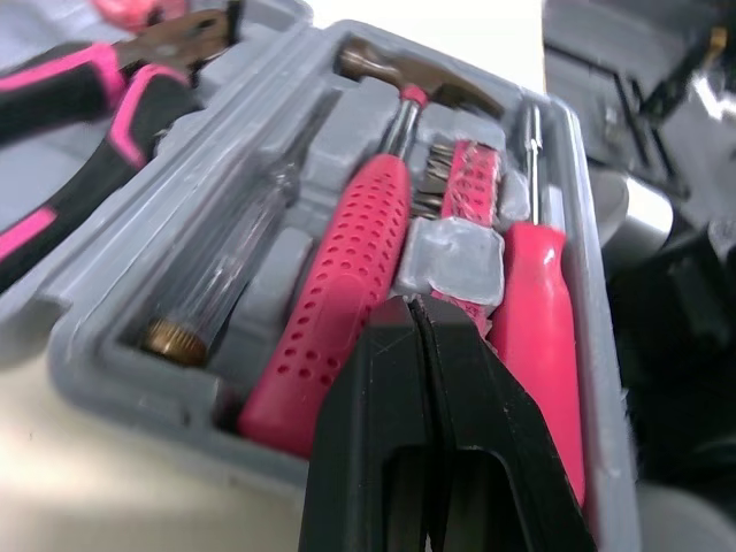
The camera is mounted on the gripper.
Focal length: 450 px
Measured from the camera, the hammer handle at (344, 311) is 103 millimetres away.
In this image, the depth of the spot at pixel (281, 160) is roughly 136 millimetres.
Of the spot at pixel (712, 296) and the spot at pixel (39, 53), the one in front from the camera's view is the spot at pixel (39, 53).
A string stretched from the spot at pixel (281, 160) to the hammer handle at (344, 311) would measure 58 millimetres.
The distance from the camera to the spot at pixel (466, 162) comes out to 156 millimetres.
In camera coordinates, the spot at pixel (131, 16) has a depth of 162 millimetres.
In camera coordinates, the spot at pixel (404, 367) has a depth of 66 millimetres.
